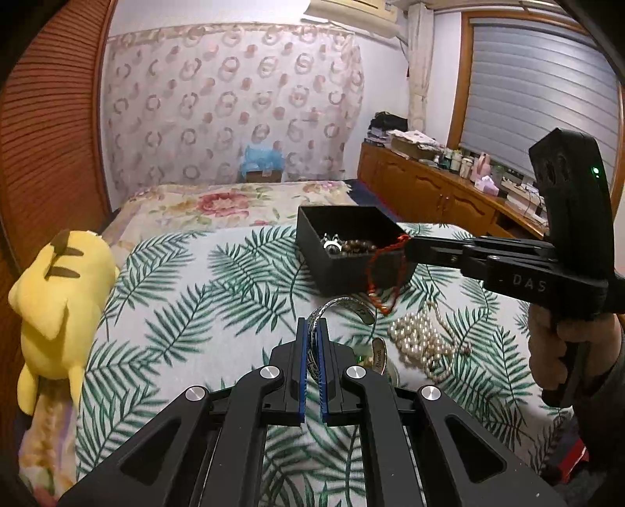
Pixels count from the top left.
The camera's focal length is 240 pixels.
In camera coordinates, the wooden cabinet at 430,187 has a depth of 1486 millimetres.
The camera depth at the black open box at 313,234 is 279 millimetres.
Seen from the camera, the floral quilt at 219,203 lies at a depth of 1116 millimetres.
The picture puts the spot at 506,321 at a depth of 260 millimetres.
